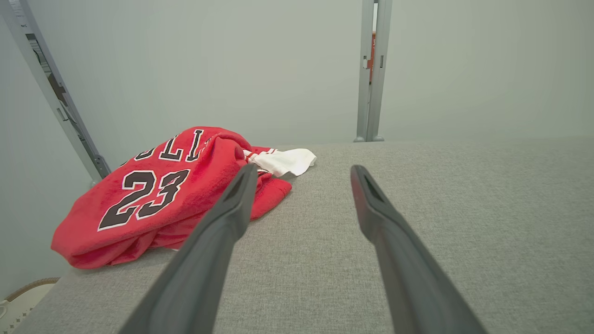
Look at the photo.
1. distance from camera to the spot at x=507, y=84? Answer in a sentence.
The distance from the camera to the spot at x=507, y=84 is 671 millimetres.
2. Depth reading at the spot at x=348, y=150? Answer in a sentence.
Seen from the camera, the spot at x=348, y=150 lies at a depth of 422 millimetres.
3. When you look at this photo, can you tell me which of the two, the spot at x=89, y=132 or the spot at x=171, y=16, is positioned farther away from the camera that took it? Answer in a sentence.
Of the spot at x=89, y=132 and the spot at x=171, y=16, the camera is farther from the spot at x=89, y=132.
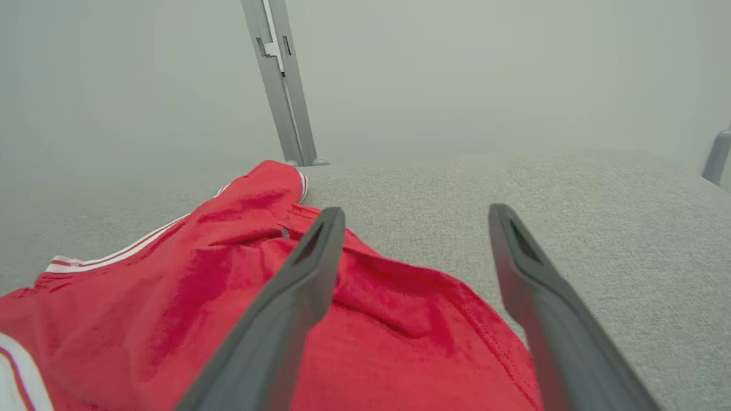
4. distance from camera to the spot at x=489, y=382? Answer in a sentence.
The distance from the camera to the spot at x=489, y=382 is 189 millimetres.
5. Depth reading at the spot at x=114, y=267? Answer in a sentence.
Seen from the camera, the spot at x=114, y=267 lies at a depth of 329 millimetres.
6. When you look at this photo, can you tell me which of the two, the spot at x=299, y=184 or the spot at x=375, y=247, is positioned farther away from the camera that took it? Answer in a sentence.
Of the spot at x=299, y=184 and the spot at x=375, y=247, the camera is farther from the spot at x=299, y=184.
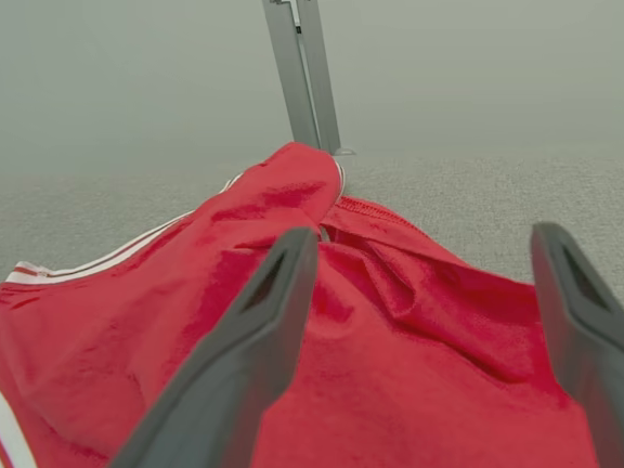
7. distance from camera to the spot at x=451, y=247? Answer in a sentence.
The distance from the camera to the spot at x=451, y=247 is 333 millimetres.
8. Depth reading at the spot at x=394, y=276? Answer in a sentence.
Seen from the camera, the spot at x=394, y=276 lies at a depth of 250 millimetres.
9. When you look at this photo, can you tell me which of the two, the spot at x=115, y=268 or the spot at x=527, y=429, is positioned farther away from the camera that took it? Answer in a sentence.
Of the spot at x=115, y=268 and the spot at x=527, y=429, the camera is farther from the spot at x=115, y=268.
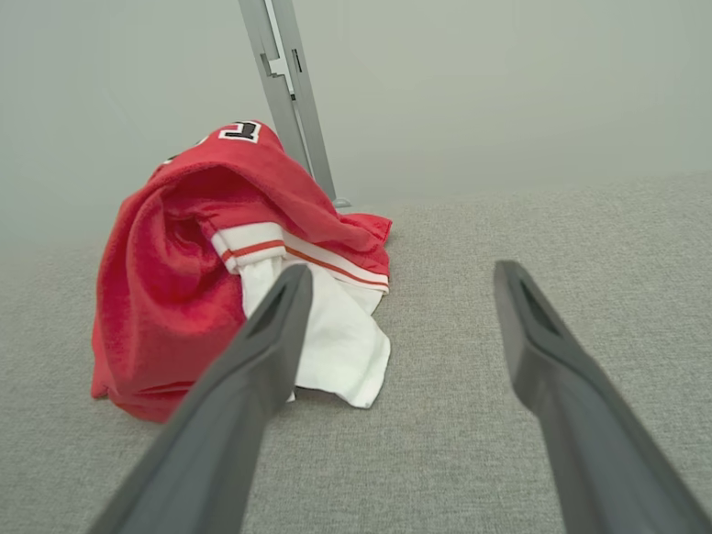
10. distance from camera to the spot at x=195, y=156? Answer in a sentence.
The distance from the camera to the spot at x=195, y=156 is 208 millimetres.
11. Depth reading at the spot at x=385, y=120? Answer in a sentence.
Seen from the camera, the spot at x=385, y=120 lies at a depth of 732 millimetres.
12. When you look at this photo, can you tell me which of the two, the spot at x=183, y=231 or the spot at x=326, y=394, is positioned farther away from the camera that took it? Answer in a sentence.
Of the spot at x=183, y=231 and the spot at x=326, y=394, the camera is farther from the spot at x=326, y=394.
